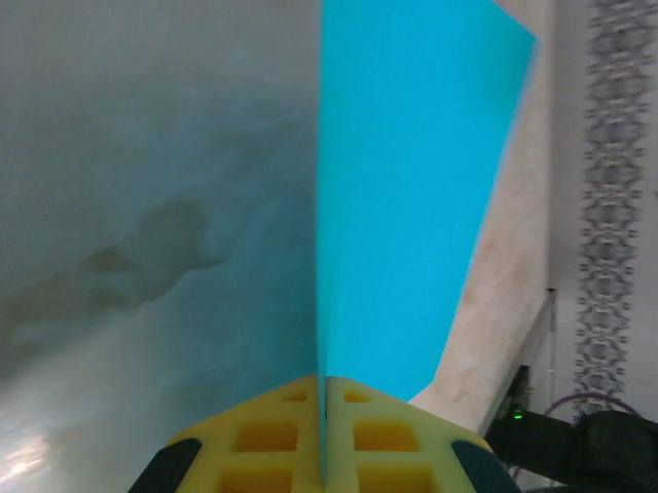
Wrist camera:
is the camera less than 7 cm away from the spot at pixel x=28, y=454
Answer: no
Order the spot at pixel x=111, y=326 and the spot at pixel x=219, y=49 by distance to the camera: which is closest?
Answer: spot at pixel x=111, y=326
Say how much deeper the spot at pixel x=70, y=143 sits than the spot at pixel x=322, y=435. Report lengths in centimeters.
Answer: 3.5
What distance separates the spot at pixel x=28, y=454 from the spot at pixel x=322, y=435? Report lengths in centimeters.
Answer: 8.2
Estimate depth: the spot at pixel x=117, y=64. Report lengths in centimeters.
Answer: 10.8
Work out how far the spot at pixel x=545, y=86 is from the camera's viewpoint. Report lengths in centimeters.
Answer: 51.9
